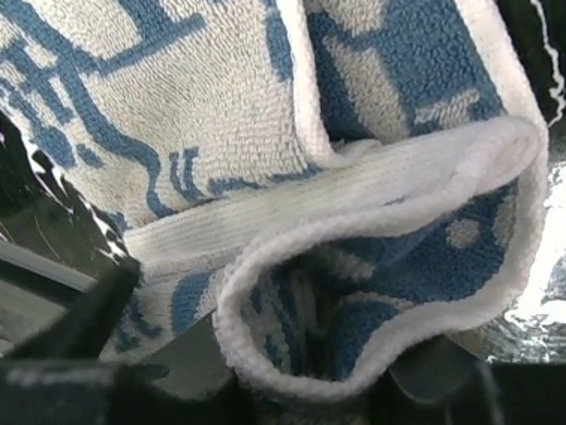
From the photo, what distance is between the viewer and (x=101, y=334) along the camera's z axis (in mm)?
146

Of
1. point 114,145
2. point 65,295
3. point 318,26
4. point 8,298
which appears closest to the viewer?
point 318,26

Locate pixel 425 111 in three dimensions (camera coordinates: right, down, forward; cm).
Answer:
(2.9, -2.1, 11.7)

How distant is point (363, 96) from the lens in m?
0.122

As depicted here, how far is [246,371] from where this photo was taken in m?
0.085

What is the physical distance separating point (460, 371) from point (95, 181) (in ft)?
0.447

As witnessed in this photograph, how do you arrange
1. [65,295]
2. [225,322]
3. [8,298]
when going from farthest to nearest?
[8,298] → [65,295] → [225,322]

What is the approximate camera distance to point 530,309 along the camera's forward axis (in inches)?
5.82

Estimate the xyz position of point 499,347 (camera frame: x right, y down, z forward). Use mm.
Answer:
(62, 39, 166)

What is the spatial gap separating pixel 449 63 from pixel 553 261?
0.183 feet

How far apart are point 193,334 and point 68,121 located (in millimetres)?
98

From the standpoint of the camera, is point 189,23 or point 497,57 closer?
point 497,57

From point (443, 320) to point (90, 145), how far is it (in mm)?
115

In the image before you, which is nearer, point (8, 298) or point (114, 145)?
point (114, 145)

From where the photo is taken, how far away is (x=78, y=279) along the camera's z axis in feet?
0.916

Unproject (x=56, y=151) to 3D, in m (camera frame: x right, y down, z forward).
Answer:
(-0.067, -0.018, 0.177)

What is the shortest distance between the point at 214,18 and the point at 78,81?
4.9 centimetres

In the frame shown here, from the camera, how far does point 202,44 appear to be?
0.129 metres

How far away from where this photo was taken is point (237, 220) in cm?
15.3

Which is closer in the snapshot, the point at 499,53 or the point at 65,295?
the point at 499,53

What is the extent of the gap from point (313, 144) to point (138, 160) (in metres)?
0.061

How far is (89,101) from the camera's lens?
15.6 cm

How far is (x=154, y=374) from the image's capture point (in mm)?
73
